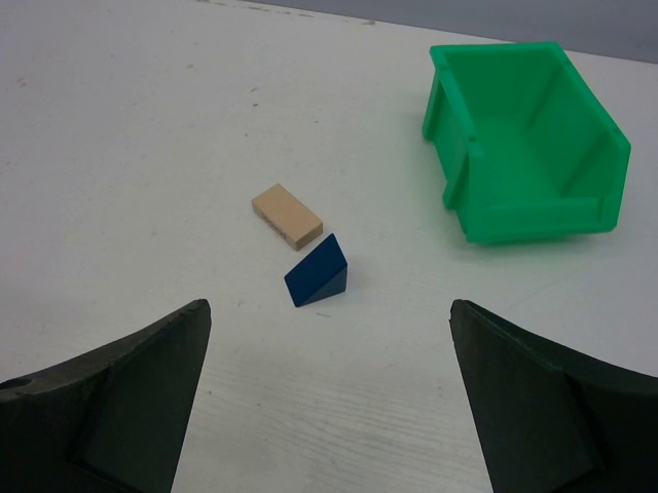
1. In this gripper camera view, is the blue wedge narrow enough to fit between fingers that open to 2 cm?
no
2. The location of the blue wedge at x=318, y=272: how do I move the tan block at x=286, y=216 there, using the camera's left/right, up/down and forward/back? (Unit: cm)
2.8 cm right, 4.4 cm down and 3.9 cm back
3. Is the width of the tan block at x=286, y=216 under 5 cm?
yes
